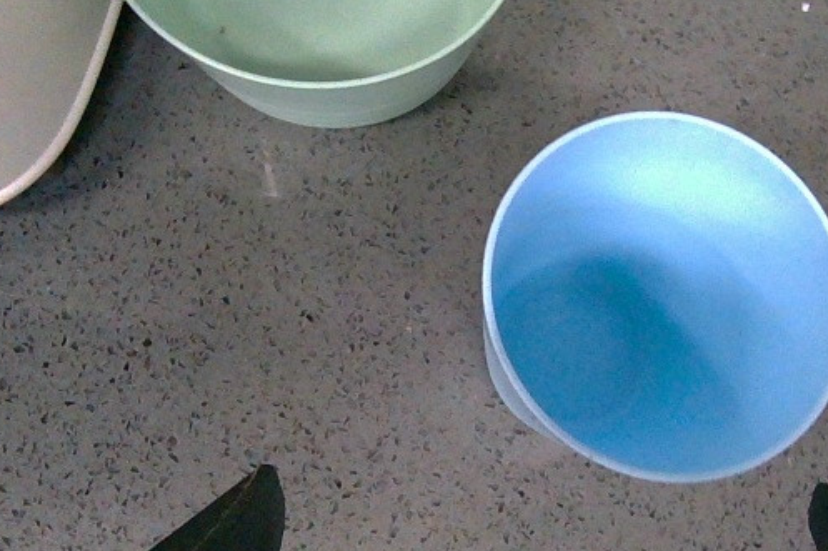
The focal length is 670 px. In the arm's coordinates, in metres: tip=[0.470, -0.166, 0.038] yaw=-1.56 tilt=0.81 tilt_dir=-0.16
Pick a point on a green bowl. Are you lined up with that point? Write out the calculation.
Green bowl: pixel (317, 29)
Going straight down, the gripper lands at: (444, 515)
Gap right in the image ≈ -0.050 m
Gap up in the image ≈ 0.158 m
Image right, in the arm's axes = (cos(yaw), sin(yaw)) = (cos(-1.56), sin(-1.56)) = (0.011, -1.000)
Image up, in the arm's axes = (-sin(yaw), cos(yaw)) = (1.000, 0.011)
Move = gap right × image right + gap up × image up = -0.050 × (0.011, -1.000) + 0.158 × (1.000, 0.011) = (0.157, 0.052) m
Goal = tip + move = (0.470, -0.166) + (0.157, 0.052) = (0.627, -0.114) m
Length of the move = √(0.157² + 0.052²) = 0.165 m
Lined up (within 0.02 m)? 0.165 ≥ 0.02, so no
